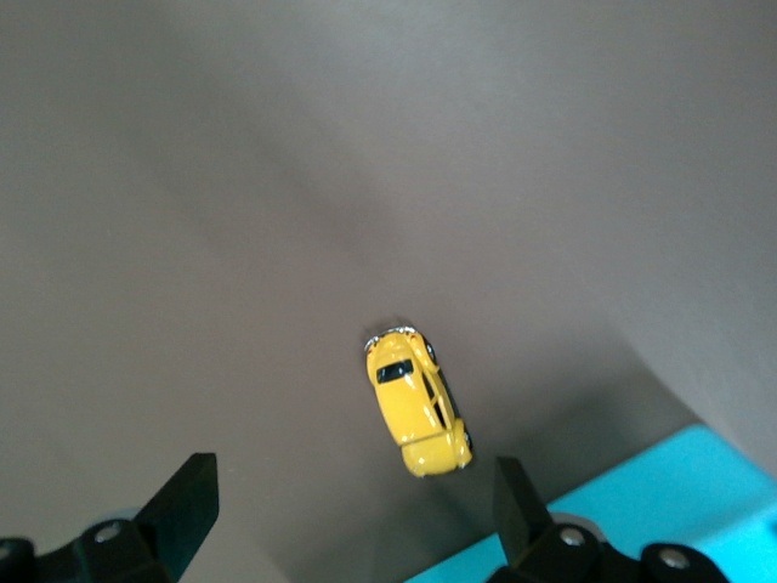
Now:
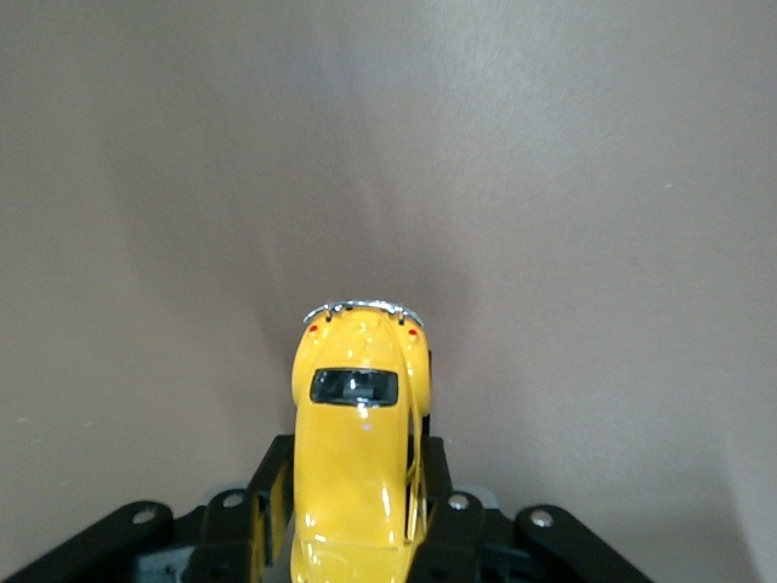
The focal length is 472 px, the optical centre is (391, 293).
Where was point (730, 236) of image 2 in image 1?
[565, 212]
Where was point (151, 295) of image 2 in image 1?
[267, 374]
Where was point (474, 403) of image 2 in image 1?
[467, 362]
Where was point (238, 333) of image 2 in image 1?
[323, 376]
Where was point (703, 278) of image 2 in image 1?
[561, 241]
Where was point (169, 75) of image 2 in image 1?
[226, 253]
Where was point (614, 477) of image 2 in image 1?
[565, 371]
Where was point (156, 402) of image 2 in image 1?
[295, 432]
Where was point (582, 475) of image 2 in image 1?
[546, 377]
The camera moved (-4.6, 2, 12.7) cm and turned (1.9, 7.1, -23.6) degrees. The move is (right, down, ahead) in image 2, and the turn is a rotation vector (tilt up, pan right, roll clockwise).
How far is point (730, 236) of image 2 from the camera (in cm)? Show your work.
In image 1: (565, 212)
Lens distortion: small
With the camera's turn undone = (565, 212) rotated by (-1.9, -7.1, 23.6) degrees = (516, 292)
Disparity in x = 516 - 730 = -214 px
Pixels from centre = 516 - 391 = 125 px
Depth = (focal length * move right - pixels from centre * move ahead) / disparity = (472 * (-4.6) - 125 * 12.7) / (-214) = (-2171.2 - 1587.5) / (-214) = -3758.7 / (-214) = 17.6 cm
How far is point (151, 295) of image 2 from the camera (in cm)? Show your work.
In image 1: (267, 374)
Lens distortion: small
With the camera's turn undone = (267, 374) rotated by (-1.9, -7.1, 23.6) degrees = (176, 322)
Disparity in y = 322 - 295 = 27 px
Pixels from centre = 322 - 293 = 29 px
Depth = (focal length * move down - pixels from centre * move ahead) / disparity = (472 * 2 - 29 * 12.7) / 27 = (944 - 368.3) / 27 = 575.7 / 27 = 21.3 cm
